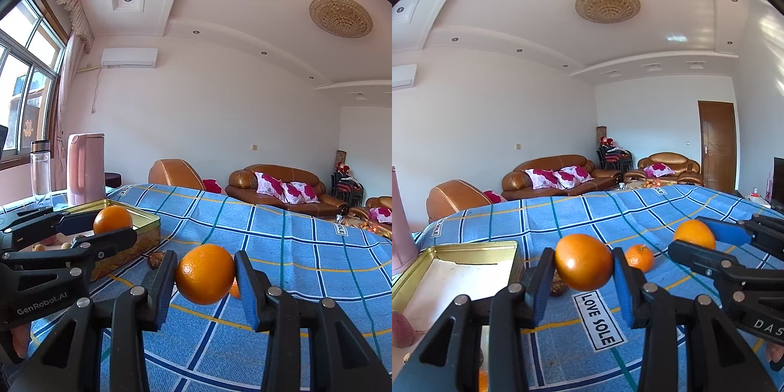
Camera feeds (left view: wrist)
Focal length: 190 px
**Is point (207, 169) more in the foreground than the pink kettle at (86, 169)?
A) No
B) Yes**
A)

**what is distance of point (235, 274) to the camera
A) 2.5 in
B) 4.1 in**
B)

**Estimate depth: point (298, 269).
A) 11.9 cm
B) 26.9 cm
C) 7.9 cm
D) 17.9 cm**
B)

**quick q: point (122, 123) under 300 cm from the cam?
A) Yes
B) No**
A)

